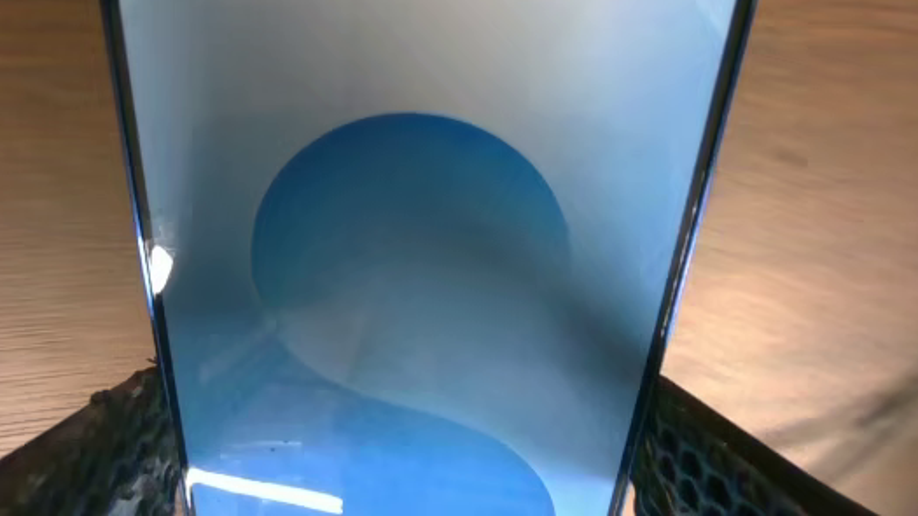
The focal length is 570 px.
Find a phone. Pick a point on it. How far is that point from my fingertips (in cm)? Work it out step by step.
Where the fingertips would meet: at (411, 403), depth ~ 9.5 cm
Phone: at (425, 67), depth ~ 6.9 cm
Forward = object depth - fingertip depth = 6.9 - 9.5 = -2.6 cm
Right of the fingertips ~ 0.2 cm
Down from the fingertips ~ -5.0 cm
Straight-line distance = sqrt(forward**2 + right**2 + down**2) = sqrt((-2.6)**2 + 0.2**2 + (-5.0)**2) = 5.6 cm
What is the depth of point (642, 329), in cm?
8.2
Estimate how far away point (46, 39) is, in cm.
15.3
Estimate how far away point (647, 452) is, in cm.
8.8
